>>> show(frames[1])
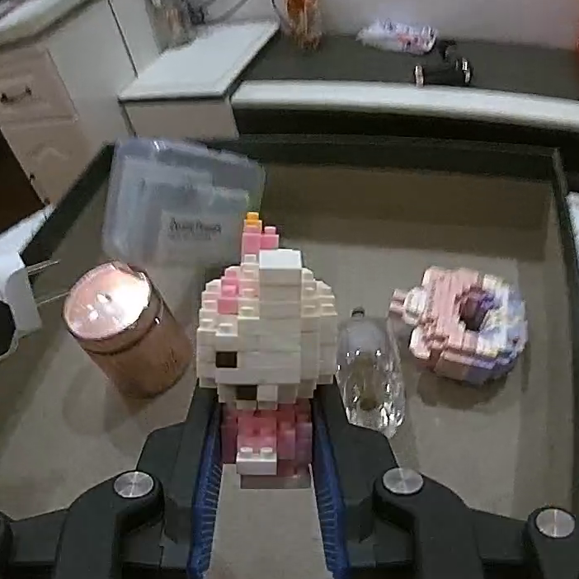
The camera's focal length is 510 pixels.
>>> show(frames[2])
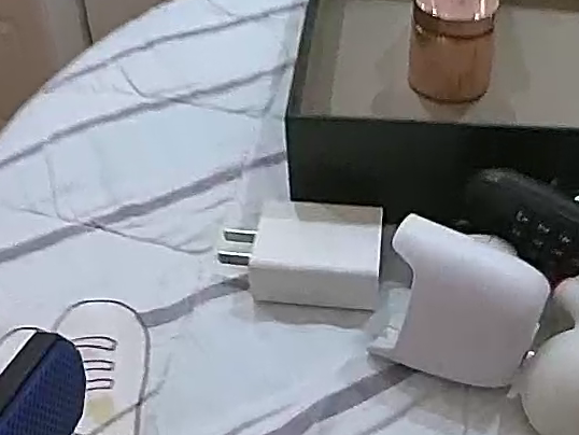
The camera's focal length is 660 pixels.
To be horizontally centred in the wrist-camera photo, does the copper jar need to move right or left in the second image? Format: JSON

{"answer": "left"}

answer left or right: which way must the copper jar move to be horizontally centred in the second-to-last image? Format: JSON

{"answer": "right"}

